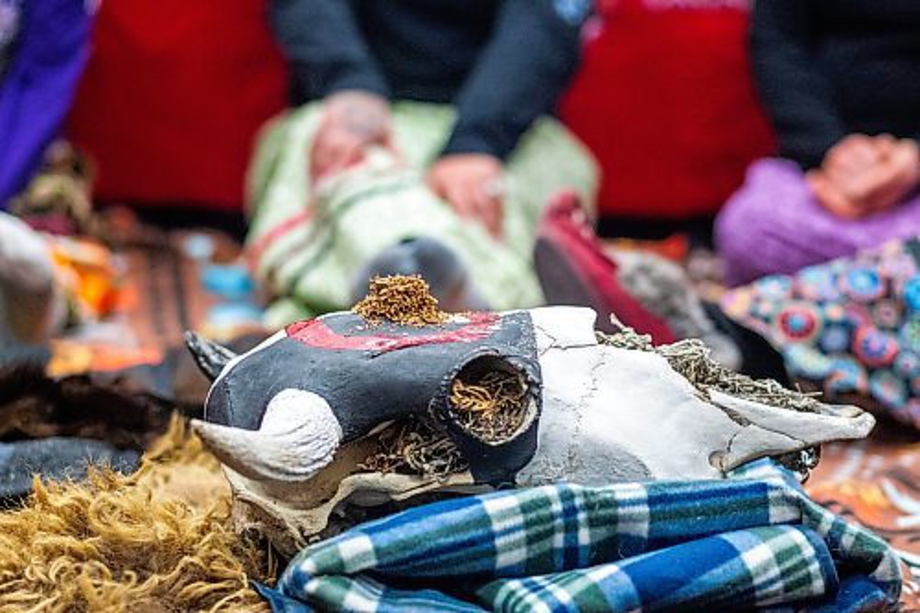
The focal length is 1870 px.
farthest of the buffalo skull @ [414, 374] and the spot at [19, 453] = The spot at [19, 453]
estimated depth of the folded cloth @ [600, 555] = 145 cm
nearer to lens (the spot at [282, 420] / the spot at [67, 420]) = The spot at [282, 420]
the skull horn @ [278, 439] camera range = 137 cm
